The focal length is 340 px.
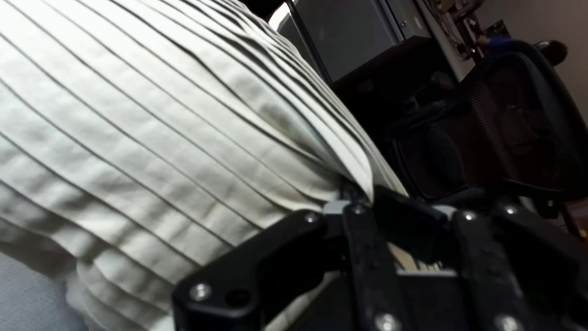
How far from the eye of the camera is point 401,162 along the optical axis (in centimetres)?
151.6

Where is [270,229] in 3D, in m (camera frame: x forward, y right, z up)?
(0.114, -0.009, -0.022)

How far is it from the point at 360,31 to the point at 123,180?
1.36 metres

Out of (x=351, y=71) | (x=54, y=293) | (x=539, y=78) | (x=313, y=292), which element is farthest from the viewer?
(x=351, y=71)

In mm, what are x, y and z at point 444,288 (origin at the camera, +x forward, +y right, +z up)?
(86, 38, -31)

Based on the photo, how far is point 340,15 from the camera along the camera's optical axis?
4.491 ft

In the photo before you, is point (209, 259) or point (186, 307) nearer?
point (186, 307)

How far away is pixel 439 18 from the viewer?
171.5cm

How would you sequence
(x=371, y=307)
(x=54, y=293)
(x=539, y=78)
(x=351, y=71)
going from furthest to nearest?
(x=351, y=71), (x=539, y=78), (x=54, y=293), (x=371, y=307)

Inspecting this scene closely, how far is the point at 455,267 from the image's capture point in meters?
0.09

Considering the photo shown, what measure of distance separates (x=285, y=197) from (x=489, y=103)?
129.8cm

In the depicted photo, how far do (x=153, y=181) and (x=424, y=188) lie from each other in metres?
1.49

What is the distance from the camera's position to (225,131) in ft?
0.46

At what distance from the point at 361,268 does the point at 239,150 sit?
73 millimetres

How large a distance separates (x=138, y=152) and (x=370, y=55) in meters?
1.34

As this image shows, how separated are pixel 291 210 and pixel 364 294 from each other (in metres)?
0.07

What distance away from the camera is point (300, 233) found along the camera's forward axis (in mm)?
111

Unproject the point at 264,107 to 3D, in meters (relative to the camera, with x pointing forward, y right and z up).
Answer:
(0.147, -0.014, 0.026)

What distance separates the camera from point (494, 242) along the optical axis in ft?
0.34

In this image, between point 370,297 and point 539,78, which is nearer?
point 370,297

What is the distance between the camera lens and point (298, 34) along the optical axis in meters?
1.48

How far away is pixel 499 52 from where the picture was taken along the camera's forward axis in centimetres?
112.2

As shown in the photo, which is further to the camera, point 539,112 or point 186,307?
point 539,112
